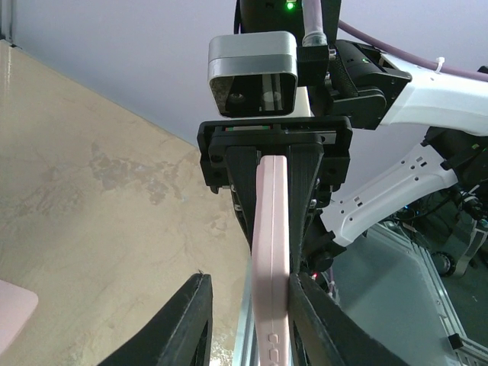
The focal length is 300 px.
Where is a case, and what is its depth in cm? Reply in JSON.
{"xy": [272, 252], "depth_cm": 9.6}
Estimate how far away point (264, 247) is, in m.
0.098
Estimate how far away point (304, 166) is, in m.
0.171
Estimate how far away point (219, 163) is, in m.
0.196
